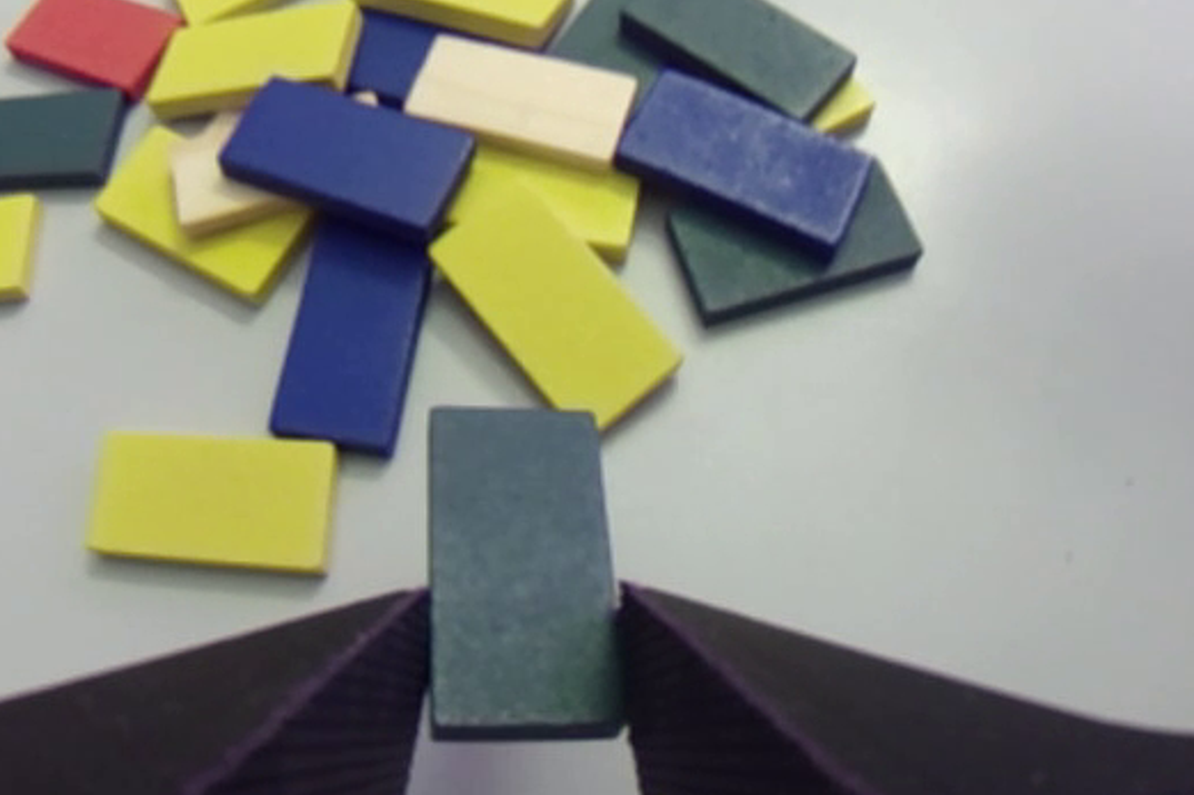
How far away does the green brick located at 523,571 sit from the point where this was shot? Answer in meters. The camera is 0.129 m from the green brick located at 523,571.
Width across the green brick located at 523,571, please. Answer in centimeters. Close to 2.3 cm.
